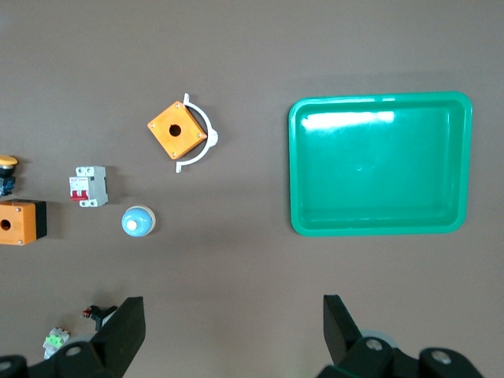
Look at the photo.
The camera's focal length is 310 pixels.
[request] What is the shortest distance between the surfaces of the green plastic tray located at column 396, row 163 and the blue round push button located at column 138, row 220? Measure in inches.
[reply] 11
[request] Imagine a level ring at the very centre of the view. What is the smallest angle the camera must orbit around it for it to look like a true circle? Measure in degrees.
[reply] 9
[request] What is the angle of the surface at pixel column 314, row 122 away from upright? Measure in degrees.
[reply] 90
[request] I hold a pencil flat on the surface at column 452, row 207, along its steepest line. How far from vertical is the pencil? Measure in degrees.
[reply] 28
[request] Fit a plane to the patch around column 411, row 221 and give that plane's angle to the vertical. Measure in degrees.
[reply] 43
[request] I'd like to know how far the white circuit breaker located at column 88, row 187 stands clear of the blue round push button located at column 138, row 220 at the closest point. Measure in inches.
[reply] 2
